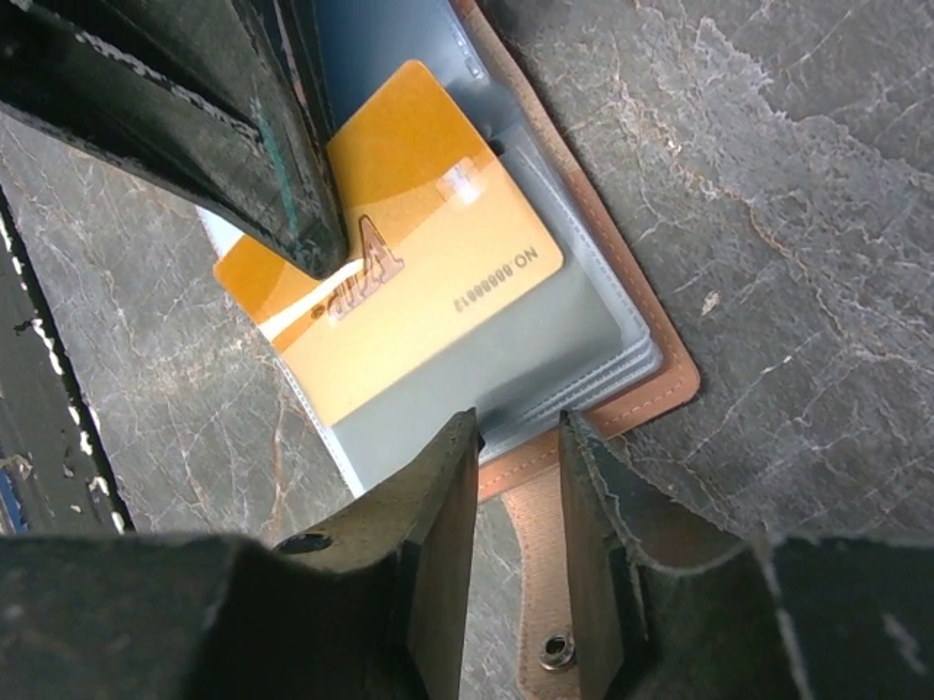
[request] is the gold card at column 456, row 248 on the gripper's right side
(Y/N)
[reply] N
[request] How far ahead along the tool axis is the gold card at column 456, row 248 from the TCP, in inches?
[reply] 1.2 inches or so.
